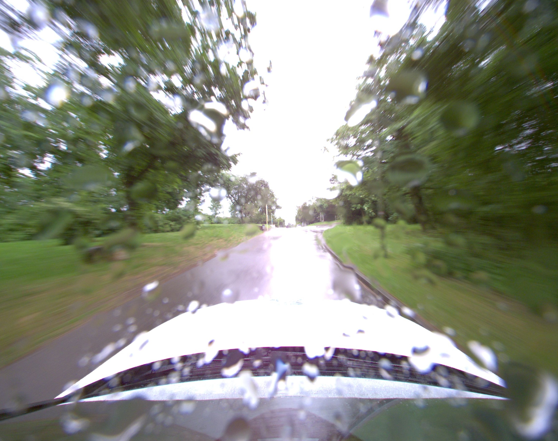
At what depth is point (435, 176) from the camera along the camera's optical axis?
25.7ft

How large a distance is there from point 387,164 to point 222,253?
9.29 m

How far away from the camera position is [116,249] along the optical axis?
6.13m

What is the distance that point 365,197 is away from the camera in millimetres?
21387

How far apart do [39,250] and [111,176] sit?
1539 centimetres

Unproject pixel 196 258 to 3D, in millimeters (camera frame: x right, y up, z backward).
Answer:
(-3264, -1474, -7861)

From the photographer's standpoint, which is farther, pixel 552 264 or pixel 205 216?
pixel 205 216

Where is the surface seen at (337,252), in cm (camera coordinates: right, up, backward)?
(216, -130, -834)

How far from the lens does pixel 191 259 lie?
25.6ft

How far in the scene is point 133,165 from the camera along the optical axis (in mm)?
7769

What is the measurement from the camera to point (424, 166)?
9.43 m

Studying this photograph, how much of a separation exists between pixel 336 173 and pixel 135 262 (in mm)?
13539

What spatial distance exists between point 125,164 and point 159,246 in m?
3.28

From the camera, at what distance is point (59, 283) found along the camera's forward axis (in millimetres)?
4136

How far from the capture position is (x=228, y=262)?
7.35 m

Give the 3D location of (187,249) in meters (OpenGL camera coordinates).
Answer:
(-3.84, -1.22, -8.40)

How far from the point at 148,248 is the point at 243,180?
66.5 feet

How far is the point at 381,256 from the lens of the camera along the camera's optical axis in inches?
251

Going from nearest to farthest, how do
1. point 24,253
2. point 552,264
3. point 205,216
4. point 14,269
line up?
point 552,264 → point 14,269 → point 24,253 → point 205,216

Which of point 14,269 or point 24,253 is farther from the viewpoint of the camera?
point 24,253

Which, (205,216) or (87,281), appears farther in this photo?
(205,216)

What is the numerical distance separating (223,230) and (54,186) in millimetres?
10410

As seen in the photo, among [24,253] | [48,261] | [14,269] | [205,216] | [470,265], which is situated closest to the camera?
[470,265]
